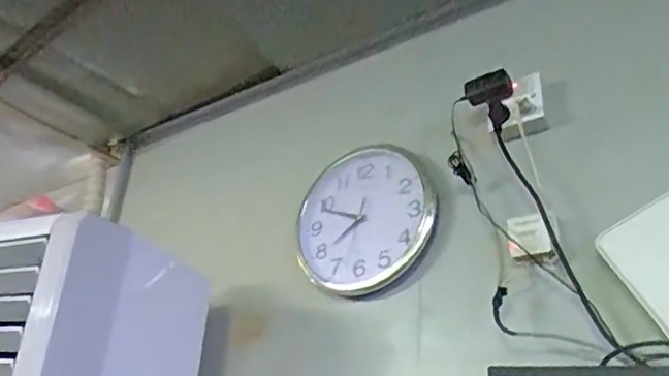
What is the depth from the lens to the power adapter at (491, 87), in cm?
92.4
